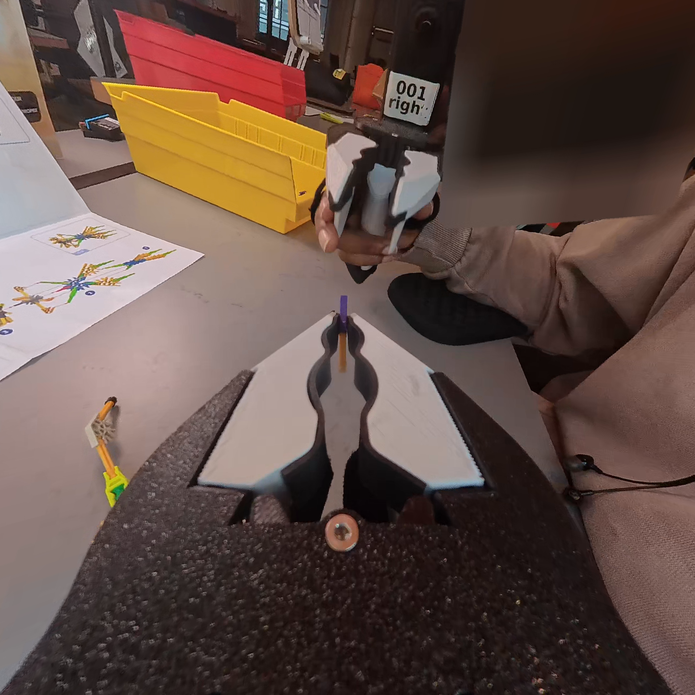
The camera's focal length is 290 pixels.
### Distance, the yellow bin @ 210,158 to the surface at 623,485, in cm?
53.7 centimeters.

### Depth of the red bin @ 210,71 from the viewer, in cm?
52.4 centimeters.

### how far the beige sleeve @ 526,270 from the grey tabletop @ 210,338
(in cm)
35.4 centimeters.

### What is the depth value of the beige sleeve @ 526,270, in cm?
34.6 centimeters.

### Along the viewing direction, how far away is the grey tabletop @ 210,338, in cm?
25.1 centimeters.

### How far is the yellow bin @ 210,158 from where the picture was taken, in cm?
38.5 centimeters.

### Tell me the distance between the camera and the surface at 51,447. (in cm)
16.5 centimeters.

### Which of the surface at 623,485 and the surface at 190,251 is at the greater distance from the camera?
The surface at 190,251.

